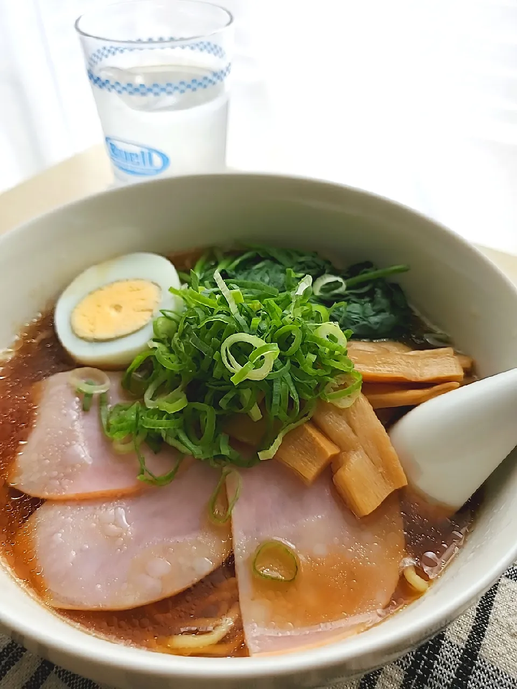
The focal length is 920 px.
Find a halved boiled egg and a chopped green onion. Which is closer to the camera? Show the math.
Halved boiled egg: pixel (115, 308), depth: about 36.1 cm
Chopped green onion: pixel (252, 357), depth: about 30.6 cm
Compare the depths: 30.6 < 36.1
Closer to the camera: chopped green onion
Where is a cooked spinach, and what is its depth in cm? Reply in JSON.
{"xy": [331, 285], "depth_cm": 36.7}
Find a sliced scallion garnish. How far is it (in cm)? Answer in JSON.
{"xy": [223, 497], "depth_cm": 30.7}
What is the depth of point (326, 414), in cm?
30.8
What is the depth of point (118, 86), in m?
0.416
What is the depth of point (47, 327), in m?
0.367
